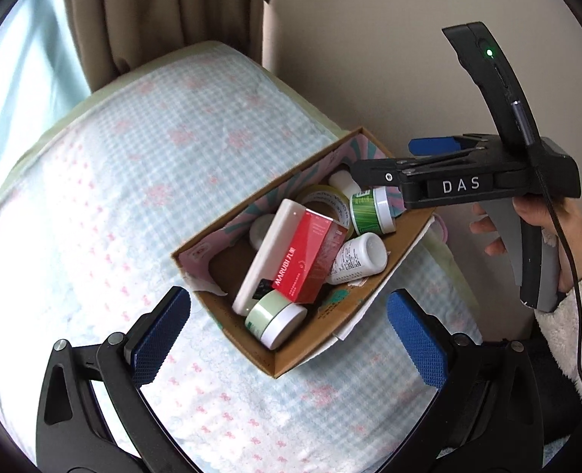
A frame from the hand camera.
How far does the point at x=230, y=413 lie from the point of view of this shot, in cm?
26.8 centimetres
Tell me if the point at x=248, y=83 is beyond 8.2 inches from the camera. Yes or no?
yes
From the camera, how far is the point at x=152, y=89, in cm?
38.2 centimetres
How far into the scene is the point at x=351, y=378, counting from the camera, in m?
0.303 metres
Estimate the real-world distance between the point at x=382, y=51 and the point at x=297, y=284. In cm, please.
50.9 centimetres
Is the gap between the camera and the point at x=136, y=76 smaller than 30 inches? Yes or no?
yes
